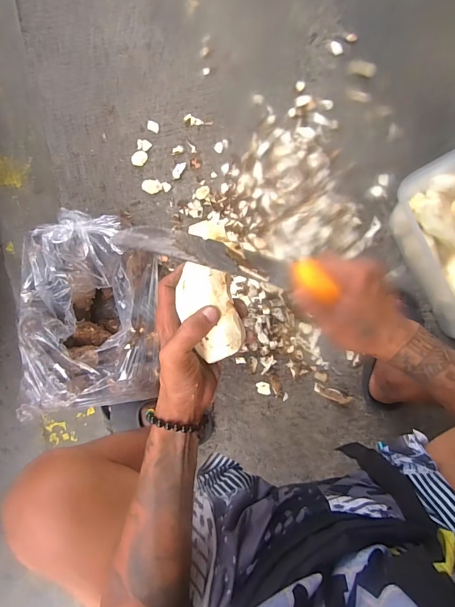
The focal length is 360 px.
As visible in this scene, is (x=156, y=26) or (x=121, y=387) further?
(x=156, y=26)

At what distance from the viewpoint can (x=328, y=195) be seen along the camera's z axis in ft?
2.679

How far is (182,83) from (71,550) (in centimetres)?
89.6

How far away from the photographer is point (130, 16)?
863mm

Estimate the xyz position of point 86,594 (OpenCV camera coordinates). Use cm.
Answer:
(-12.8, 26.4, 33.0)

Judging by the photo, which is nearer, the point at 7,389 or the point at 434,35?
the point at 434,35

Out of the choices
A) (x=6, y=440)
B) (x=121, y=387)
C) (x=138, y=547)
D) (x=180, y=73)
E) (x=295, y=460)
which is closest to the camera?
(x=138, y=547)

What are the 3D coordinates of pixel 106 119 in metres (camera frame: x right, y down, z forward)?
(-0.283, -0.432, 0.851)

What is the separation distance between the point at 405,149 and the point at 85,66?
0.775 metres

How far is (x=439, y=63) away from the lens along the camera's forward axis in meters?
0.795

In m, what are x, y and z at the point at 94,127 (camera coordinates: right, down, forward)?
(-0.312, -0.414, 0.854)

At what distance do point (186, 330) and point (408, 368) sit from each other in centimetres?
21.3

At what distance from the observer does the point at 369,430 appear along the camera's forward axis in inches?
30.00

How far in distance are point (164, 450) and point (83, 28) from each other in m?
1.000

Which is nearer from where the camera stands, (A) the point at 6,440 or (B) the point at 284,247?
(B) the point at 284,247

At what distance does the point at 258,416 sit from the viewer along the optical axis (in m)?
0.776

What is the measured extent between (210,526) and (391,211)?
74.3 cm

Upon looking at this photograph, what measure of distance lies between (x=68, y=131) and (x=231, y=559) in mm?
909

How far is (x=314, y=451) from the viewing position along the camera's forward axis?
762 millimetres

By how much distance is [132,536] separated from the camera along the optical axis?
1.051 feet

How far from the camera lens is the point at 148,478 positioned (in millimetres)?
329

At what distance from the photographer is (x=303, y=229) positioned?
80.4cm

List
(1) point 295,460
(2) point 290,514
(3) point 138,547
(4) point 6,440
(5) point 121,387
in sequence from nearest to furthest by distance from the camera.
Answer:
1. (3) point 138,547
2. (2) point 290,514
3. (5) point 121,387
4. (1) point 295,460
5. (4) point 6,440
